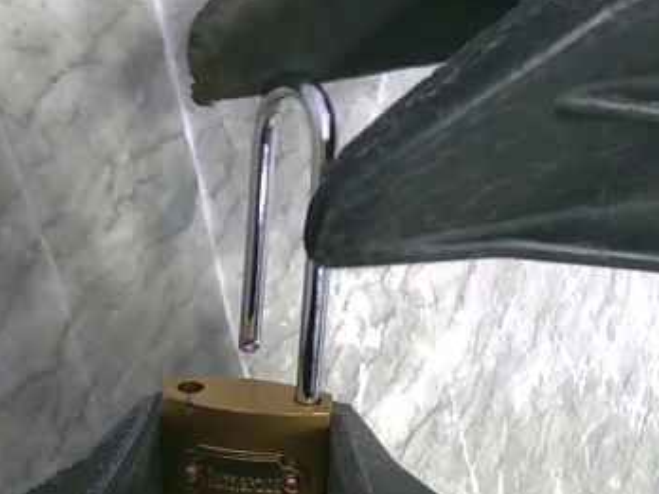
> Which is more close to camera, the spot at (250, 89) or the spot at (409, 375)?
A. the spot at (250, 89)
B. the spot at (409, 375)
A
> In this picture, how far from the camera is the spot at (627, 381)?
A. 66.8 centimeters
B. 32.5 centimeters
B
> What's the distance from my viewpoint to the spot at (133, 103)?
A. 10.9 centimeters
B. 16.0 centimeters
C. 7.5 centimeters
B
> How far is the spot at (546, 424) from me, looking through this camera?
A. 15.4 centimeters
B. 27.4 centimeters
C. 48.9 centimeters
B
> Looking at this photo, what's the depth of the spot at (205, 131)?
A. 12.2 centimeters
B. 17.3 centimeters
B
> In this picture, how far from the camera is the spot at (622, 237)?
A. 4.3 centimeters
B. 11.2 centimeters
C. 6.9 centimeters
B
